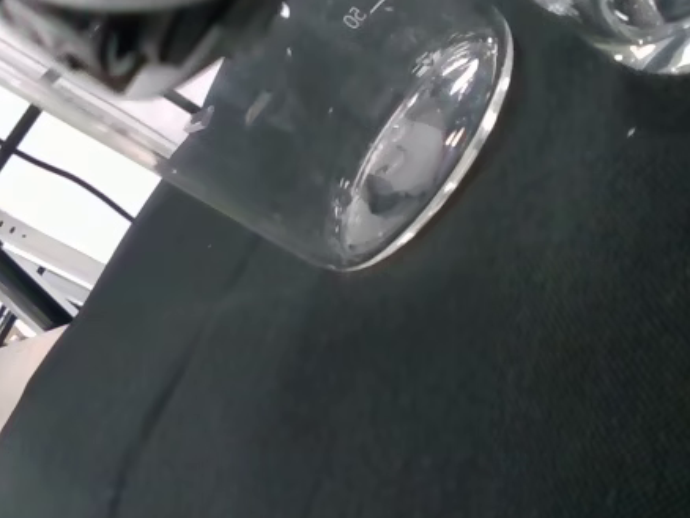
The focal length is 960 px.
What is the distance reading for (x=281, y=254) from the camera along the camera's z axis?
24.0cm

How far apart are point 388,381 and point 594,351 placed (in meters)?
0.048

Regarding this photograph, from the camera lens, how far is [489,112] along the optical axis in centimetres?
17.1

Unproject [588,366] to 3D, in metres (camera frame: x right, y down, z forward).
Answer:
(0.028, 0.012, 0.111)

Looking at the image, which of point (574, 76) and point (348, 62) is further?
point (348, 62)

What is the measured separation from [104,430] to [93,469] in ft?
0.051

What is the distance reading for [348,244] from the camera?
0.191 m

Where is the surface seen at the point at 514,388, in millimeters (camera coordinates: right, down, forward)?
(21, 16, 122)

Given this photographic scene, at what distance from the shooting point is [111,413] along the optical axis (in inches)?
12.07

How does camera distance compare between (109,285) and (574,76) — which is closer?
(574,76)

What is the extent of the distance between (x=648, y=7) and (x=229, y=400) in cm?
13.4

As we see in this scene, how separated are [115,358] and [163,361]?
62 millimetres

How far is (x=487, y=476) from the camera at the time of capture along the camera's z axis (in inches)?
4.62

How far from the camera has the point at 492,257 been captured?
0.474ft

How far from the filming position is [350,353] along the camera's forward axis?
0.564ft

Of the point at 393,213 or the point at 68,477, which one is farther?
the point at 68,477

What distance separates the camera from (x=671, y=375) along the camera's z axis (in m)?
0.098

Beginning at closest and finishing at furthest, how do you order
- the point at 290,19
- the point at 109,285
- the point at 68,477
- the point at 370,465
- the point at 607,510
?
the point at 607,510 → the point at 370,465 → the point at 290,19 → the point at 68,477 → the point at 109,285

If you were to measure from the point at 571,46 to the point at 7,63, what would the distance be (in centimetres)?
9.5

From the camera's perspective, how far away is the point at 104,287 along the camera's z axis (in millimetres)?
441

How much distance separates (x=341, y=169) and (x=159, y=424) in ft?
0.312

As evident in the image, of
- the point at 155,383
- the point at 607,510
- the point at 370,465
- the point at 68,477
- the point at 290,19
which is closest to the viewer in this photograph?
the point at 607,510

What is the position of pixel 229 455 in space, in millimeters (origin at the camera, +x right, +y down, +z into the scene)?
(-23, 40, 198)
